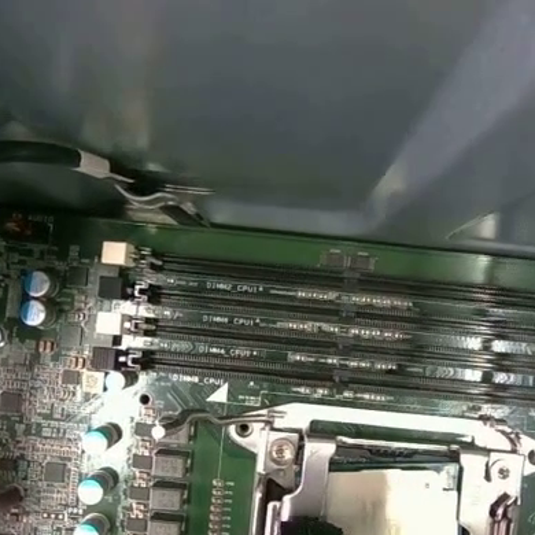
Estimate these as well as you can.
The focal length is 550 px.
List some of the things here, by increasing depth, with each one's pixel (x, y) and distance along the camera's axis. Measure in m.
- cylindrical capacitor: [43, 284], 0.164 m
- cylindrical capacitor: [34, 313], 0.165 m
- cylindrical capacitor: [92, 489], 0.165 m
- cylindrical capacitor: [96, 441], 0.166 m
- cylindrical capacitor: [115, 380], 0.166 m

